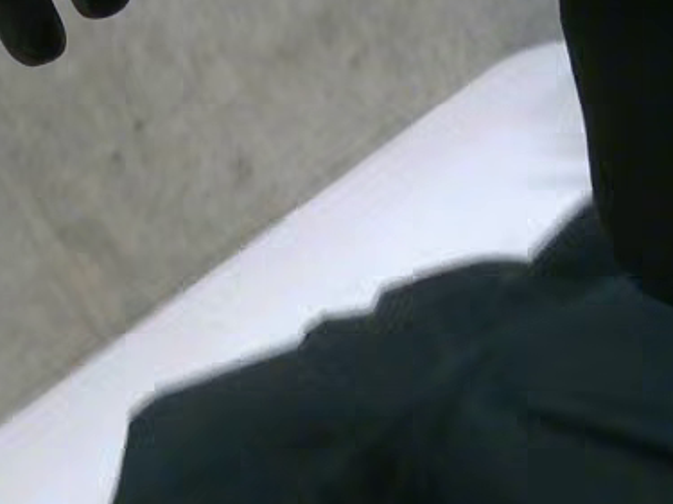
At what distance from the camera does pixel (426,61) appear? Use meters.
around 0.90 m
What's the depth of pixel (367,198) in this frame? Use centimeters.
around 72 cm
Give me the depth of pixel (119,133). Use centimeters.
around 68 cm
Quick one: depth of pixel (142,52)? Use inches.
around 27 in
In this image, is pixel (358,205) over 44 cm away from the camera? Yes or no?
yes
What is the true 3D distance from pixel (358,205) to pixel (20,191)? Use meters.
around 0.32 m
